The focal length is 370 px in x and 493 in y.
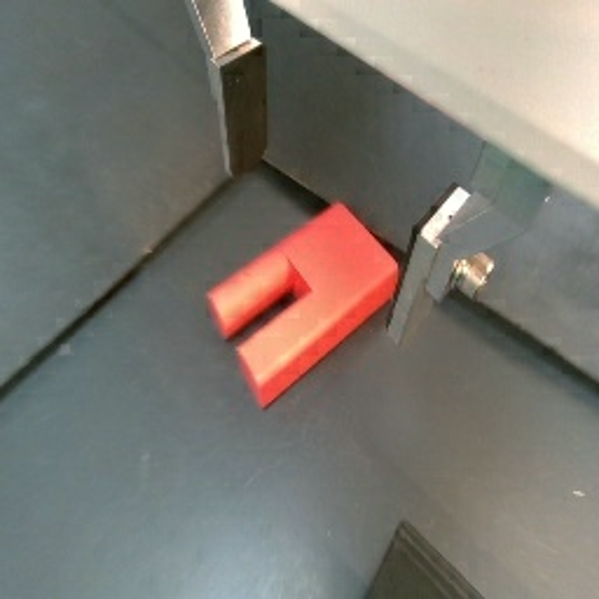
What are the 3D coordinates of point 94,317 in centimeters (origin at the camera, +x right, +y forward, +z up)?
(-13.2, 24.3, -0.8)

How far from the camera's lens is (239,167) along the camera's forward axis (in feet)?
0.579

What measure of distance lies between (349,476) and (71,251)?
0.198 meters

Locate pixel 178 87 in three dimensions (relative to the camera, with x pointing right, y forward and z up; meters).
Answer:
(-0.084, 0.270, 0.119)

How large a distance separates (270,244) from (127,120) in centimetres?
11.7

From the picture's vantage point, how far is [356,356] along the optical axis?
21.9cm

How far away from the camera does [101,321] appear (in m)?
0.241

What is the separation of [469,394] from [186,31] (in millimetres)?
270

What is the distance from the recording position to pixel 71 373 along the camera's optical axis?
223 millimetres

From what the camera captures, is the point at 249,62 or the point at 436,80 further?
the point at 249,62

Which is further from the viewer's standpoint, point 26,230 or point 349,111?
point 349,111

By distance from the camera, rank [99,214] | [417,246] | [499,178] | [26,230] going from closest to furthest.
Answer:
[499,178] → [417,246] → [26,230] → [99,214]

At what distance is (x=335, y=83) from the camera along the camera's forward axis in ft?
0.870

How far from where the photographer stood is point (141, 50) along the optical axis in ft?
0.838

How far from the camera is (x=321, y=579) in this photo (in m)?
0.165

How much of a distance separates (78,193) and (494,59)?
9.69 inches

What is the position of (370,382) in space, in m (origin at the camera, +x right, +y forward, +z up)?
(0.045, 0.210, -0.035)

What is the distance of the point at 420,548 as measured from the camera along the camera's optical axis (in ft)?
0.446

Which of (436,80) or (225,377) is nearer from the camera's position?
(436,80)

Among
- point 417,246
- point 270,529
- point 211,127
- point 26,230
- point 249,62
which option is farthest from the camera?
point 211,127

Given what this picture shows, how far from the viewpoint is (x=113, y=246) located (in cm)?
24.5

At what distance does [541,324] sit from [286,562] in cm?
16.8

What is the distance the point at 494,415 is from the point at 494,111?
0.171 m
